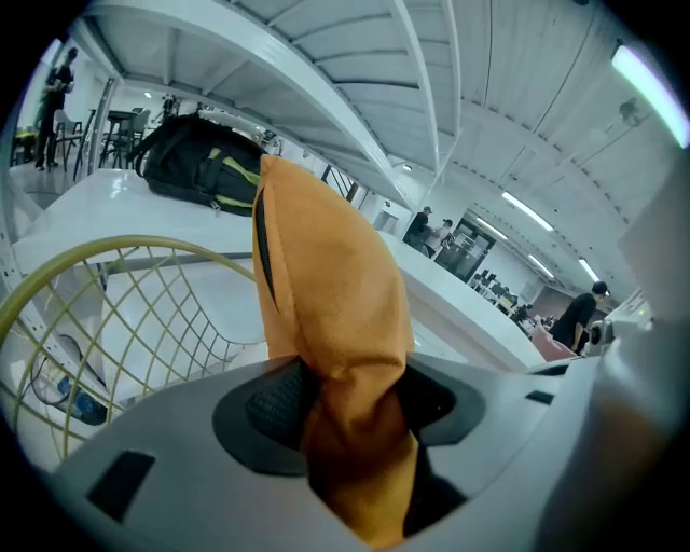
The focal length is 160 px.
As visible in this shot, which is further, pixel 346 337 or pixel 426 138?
pixel 426 138

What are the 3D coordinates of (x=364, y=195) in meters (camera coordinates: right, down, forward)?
(0.183, -0.857, 1.643)

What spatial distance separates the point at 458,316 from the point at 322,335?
0.239m

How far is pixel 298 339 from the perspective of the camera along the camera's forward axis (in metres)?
0.075

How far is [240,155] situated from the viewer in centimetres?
32.4

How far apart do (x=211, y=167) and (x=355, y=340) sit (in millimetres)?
472

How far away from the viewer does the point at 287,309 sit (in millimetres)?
75

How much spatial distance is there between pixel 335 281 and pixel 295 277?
2.0 cm

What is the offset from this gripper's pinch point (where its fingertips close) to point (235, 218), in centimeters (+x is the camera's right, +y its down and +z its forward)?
(-30.4, -20.3, 25.6)

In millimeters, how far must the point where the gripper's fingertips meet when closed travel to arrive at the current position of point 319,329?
52

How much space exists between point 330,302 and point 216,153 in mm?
475

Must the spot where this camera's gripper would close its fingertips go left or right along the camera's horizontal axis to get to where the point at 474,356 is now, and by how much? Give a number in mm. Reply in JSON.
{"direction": "right", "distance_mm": 211}

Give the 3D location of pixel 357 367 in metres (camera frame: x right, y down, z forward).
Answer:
(0.004, 0.044, 0.071)

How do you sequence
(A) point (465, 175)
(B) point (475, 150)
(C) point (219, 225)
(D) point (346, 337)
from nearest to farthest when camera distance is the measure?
(D) point (346, 337)
(C) point (219, 225)
(B) point (475, 150)
(A) point (465, 175)

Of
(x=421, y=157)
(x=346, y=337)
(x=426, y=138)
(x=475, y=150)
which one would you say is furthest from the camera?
(x=475, y=150)

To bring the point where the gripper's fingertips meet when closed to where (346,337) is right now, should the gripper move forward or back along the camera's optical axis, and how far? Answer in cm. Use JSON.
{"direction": "back", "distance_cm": 3.9}

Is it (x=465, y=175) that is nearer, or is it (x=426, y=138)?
(x=426, y=138)

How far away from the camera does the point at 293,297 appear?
0.076 metres

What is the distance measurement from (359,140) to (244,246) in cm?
43.0

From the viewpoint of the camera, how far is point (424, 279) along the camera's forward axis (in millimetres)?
264

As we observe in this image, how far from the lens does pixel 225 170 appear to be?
298mm

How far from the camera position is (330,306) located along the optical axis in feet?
0.242

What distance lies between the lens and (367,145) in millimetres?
423

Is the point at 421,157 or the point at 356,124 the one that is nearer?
the point at 356,124

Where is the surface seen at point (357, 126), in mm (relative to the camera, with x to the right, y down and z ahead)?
(26, -406, 353)

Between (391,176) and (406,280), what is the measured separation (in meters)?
0.622

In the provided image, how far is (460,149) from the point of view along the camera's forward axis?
7.724 ft
